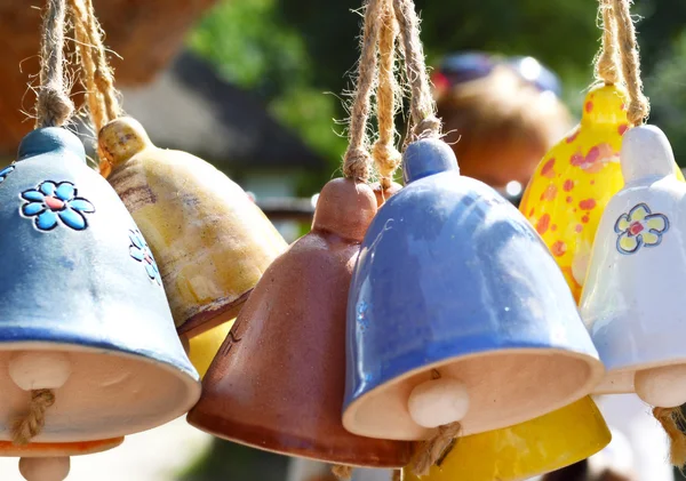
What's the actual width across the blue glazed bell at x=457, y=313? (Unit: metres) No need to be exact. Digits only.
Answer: 0.08
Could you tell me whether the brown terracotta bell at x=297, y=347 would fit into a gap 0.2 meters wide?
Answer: Yes.
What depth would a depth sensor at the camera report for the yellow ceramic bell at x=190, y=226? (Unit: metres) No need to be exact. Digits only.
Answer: 0.53
